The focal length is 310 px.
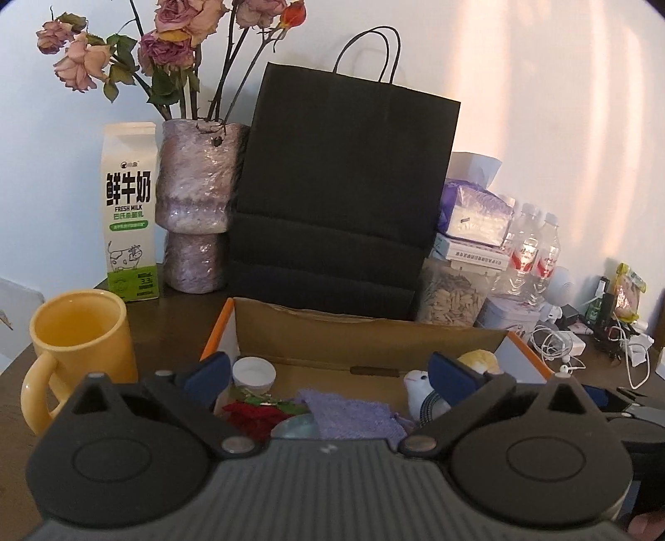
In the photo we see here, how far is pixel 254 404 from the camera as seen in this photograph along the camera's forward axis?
21.3cm

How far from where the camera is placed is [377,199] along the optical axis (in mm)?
377

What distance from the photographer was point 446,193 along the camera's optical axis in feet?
1.215

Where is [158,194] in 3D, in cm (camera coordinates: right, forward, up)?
(-22.6, 35.4, 11.0)

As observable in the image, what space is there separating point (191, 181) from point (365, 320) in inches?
10.57

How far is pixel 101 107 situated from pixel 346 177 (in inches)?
19.21

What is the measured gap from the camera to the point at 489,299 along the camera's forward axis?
45.9cm

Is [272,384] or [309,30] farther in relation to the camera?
[309,30]

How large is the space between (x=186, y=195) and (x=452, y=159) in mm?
392

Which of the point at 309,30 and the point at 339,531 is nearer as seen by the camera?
the point at 339,531

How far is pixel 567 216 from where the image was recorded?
50.9 centimetres

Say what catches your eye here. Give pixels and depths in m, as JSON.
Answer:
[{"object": "yellow mug", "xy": [79, 333], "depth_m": 0.225}, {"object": "open cardboard box", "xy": [374, 333], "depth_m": 0.317}, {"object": "small white jar", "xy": [254, 373], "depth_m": 0.278}, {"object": "purple cloth", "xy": [353, 416], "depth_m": 0.233}, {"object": "black paper bag", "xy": [345, 187], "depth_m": 0.374}]

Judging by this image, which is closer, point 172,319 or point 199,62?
point 199,62

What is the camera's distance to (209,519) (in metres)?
0.036

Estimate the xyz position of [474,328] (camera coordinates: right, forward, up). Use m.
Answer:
(0.167, 0.328, -0.059)

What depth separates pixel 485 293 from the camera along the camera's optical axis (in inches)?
17.20

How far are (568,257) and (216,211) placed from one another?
0.704m

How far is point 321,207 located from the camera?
1.258 feet
